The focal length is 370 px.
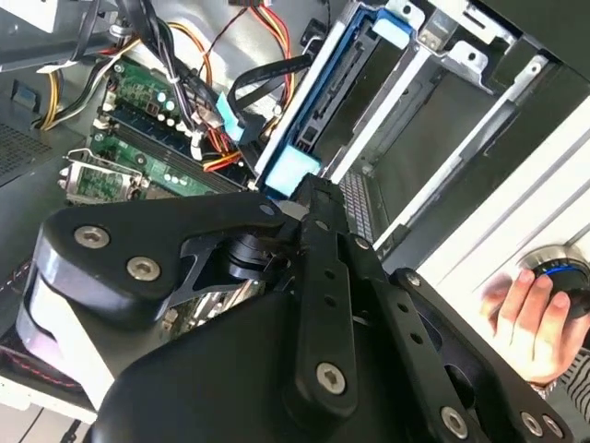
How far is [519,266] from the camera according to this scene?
0.40 m

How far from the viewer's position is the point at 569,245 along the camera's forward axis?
390 millimetres

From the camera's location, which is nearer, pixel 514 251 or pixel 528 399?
pixel 528 399

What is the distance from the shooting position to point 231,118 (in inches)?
6.64

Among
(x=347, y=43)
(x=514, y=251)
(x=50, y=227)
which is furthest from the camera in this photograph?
(x=514, y=251)

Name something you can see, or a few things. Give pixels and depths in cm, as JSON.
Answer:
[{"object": "blue connector", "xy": [229, 120], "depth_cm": 17.0}, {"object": "disk", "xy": [336, 91], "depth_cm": 17.9}]

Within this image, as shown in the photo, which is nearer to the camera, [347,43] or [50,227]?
[50,227]

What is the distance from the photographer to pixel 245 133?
166mm

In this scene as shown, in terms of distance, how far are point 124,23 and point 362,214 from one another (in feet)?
0.76

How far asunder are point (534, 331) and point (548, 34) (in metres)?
0.32

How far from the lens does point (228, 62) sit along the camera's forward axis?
0.32 metres

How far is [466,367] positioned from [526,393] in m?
0.01

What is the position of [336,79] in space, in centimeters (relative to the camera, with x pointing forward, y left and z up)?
(17.8, -2.1, 6.8)

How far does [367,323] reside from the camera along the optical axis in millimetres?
93

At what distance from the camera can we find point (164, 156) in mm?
347

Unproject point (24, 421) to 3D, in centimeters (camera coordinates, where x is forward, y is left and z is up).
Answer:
(119.2, 88.5, -66.3)

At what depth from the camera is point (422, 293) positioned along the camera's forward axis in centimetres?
11.1

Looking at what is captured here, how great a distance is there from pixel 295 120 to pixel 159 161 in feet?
0.68
